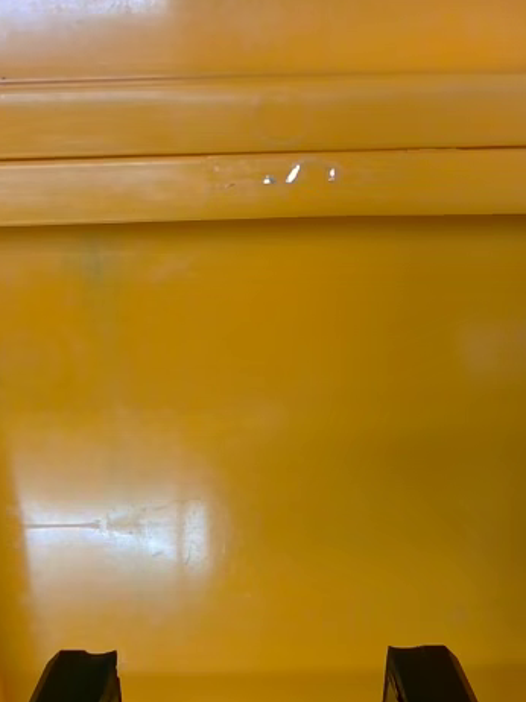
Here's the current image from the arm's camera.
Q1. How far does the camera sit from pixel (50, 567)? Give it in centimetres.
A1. 26.5 centimeters

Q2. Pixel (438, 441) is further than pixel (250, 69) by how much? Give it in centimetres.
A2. 4.7 centimeters

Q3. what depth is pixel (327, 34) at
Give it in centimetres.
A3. 19.3 centimeters

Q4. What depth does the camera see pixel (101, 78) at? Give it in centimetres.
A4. 19.7 centimeters

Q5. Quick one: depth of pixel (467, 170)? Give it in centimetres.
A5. 14.5 centimeters

